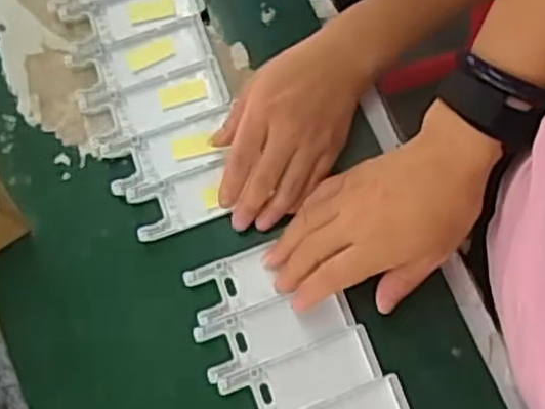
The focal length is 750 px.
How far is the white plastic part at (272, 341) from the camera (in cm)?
51.4
